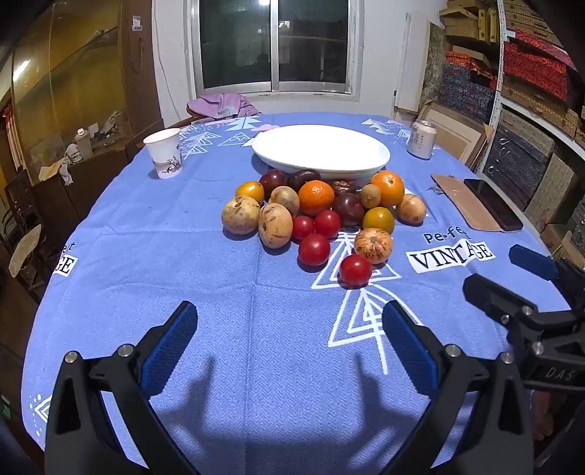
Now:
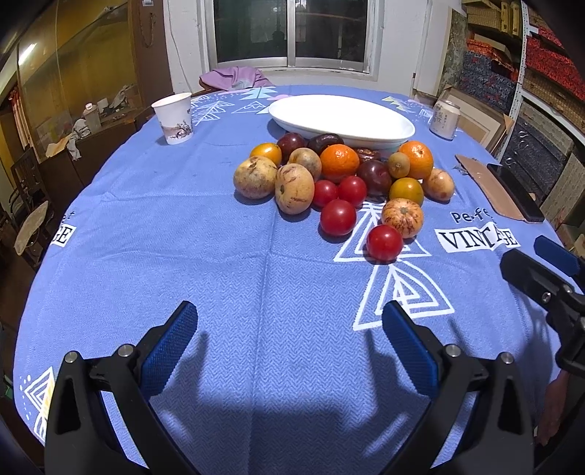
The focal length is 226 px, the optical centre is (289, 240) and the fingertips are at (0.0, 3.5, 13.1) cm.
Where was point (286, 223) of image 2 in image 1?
[269, 257]
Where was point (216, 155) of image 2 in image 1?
[205, 191]
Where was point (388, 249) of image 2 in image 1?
[359, 275]
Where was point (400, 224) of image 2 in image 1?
[370, 252]
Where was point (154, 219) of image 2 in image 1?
[151, 253]
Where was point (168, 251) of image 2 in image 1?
[167, 284]
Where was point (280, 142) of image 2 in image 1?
[263, 179]
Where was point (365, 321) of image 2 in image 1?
[338, 338]
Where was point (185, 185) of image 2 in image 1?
[178, 221]
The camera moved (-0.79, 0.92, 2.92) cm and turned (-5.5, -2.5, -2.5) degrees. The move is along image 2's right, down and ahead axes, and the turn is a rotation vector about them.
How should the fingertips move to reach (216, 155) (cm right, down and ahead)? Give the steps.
Match in image 1: (205, 191)
Lens distortion: too large to triangulate
Depth by eye ≈ 29.7 cm
Right of the camera ≈ -10.5 cm
Down from the camera ≈ -12.3 cm
From the fingertips = (right, down, depth) - fingertips = (-10.5, -12.3, 29.7) - (0.0, 3.5, 13.1) = (-10.5, -15.8, 16.6) cm
If I closed now, would that point be between the fingertips? no
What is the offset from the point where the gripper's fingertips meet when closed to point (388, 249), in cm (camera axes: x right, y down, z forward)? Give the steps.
Match in image 1: (359, 275)
Lens distortion: too large to triangulate
Depth by eye ≈ 16.3 cm
Right of the camera ≈ 7.7 cm
Down from the camera ≈ 0.6 cm
From the fingertips = (right, down, depth) - fingertips = (7.7, 0.6, 16.3) - (0.0, 3.5, 13.1) = (7.7, -2.9, 3.2) cm
If I closed now, would that point be between the fingertips? no
